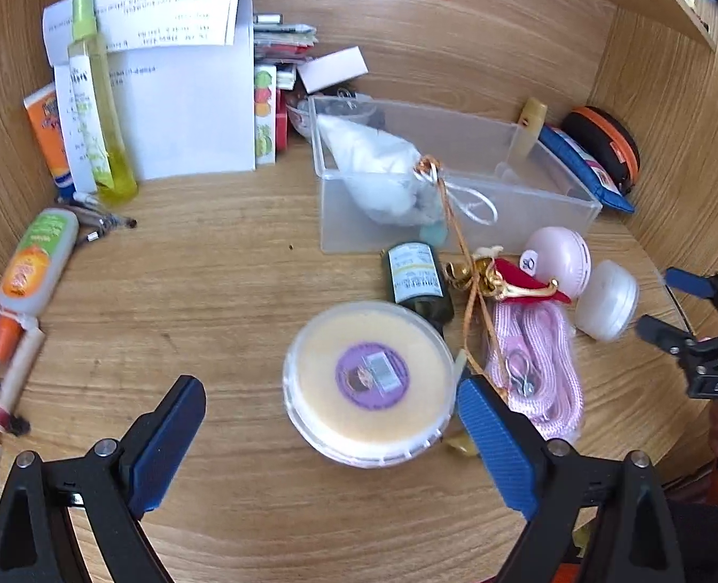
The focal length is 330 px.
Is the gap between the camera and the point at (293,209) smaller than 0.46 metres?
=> yes
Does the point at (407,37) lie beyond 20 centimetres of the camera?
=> yes
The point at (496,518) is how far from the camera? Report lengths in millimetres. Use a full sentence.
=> The point at (496,518) lies at roughly 139 millimetres from the camera.
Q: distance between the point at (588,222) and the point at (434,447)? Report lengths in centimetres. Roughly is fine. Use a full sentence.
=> The distance of the point at (588,222) from the point at (434,447) is about 25 centimetres.
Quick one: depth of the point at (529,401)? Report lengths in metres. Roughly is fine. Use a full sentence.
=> The distance from the camera to the point at (529,401) is 0.15 metres.
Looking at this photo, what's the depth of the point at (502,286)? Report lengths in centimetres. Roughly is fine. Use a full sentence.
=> In this image, the depth of the point at (502,286) is roughly 18 centimetres.
